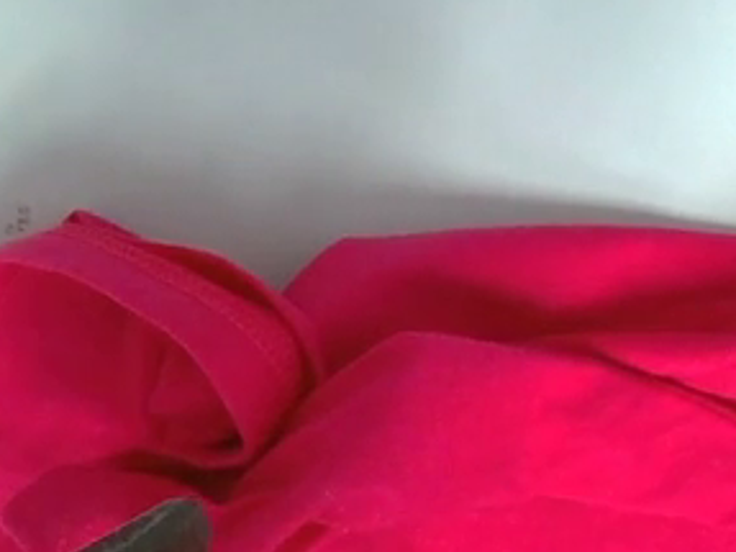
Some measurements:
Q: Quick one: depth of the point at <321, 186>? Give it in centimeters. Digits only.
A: 24.6
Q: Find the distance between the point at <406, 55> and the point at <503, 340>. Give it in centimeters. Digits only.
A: 7.1
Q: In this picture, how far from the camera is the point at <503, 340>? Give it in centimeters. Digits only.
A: 24.8
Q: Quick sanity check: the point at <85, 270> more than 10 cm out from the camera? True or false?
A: true
